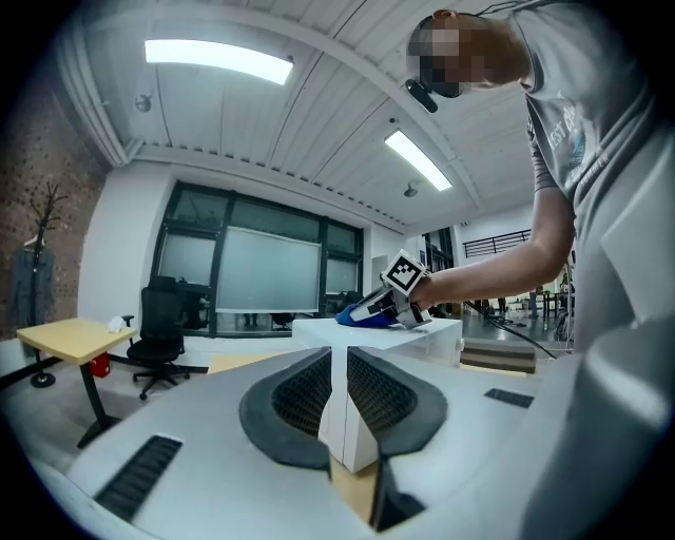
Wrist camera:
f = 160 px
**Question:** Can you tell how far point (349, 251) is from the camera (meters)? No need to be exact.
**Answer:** The depth is 3.56 m.

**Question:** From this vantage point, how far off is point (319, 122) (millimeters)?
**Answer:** Roughly 1419 mm.

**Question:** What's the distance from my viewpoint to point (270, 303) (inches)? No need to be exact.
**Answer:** Estimated at 96 in.

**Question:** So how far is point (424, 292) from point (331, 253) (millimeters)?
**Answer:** Straight line: 2902 mm.

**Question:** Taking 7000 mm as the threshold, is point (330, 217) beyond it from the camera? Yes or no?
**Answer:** no

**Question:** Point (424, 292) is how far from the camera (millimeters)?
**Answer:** 300 mm, roughly.

